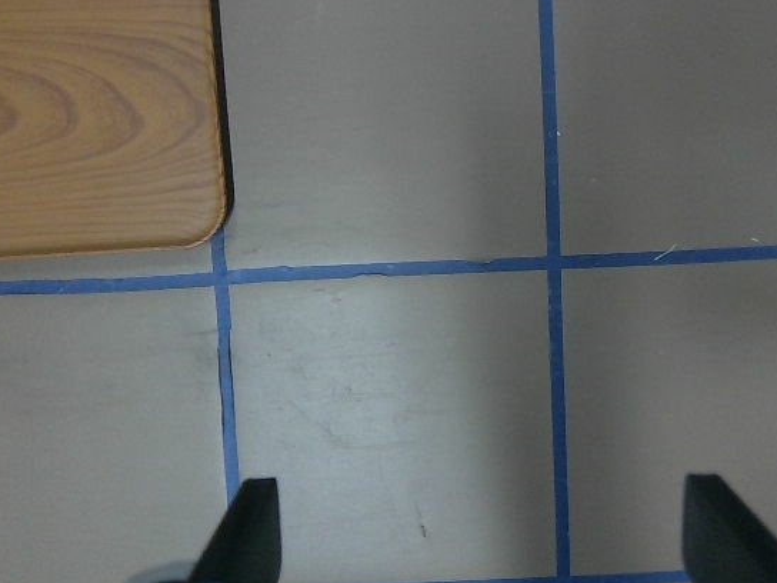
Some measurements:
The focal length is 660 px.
What is the projected distance from the fingertips to the tray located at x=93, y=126 along the approach direction?
A. 12.8 inches
B. 44.6 inches
C. 6.8 inches
D. 23.9 inches
A

how far left right up down to get on the tray
A. right by 9.8 inches, down by 4.5 inches
B. right by 9.8 inches, up by 4.5 inches
C. left by 9.8 inches, up by 4.5 inches
D. left by 9.8 inches, down by 4.5 inches
C

